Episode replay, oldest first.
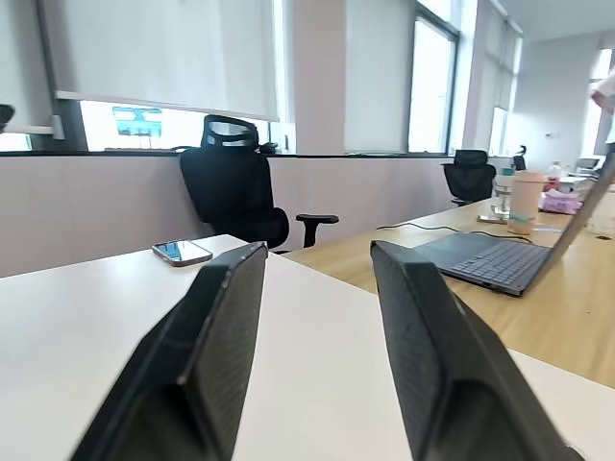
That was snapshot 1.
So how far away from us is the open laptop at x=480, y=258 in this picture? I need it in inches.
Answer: 24.7 inches
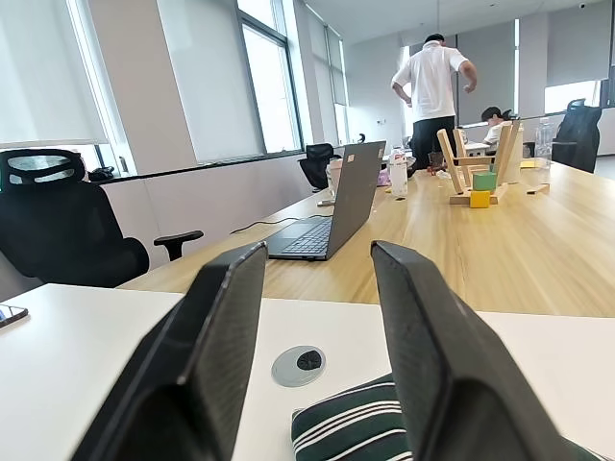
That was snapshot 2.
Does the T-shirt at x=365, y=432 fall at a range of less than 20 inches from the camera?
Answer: Yes
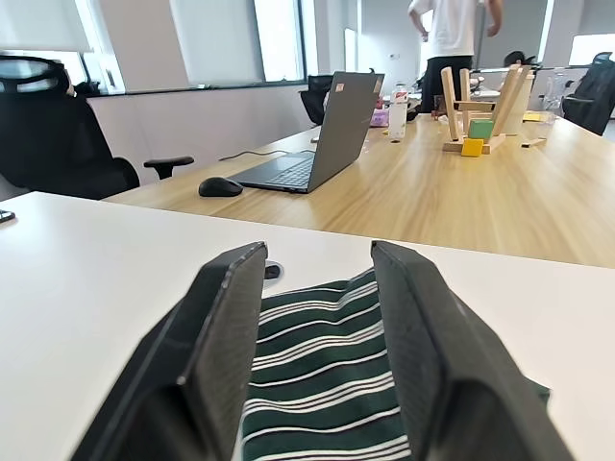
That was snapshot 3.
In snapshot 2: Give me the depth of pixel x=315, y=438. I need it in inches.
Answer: 7.4 inches
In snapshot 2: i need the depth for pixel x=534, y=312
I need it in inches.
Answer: 13.2 inches
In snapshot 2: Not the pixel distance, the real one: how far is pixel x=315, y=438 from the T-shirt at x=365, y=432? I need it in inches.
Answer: 1.3 inches
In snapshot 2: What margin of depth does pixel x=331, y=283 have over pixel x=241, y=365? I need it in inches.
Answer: 16.6 inches
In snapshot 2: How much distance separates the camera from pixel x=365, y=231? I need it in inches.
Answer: 29.5 inches
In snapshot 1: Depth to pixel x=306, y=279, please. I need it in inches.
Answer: 21.1 inches
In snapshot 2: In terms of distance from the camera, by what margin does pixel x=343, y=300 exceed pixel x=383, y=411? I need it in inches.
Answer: 9.2 inches
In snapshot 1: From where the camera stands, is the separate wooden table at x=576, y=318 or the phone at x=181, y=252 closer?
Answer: The separate wooden table
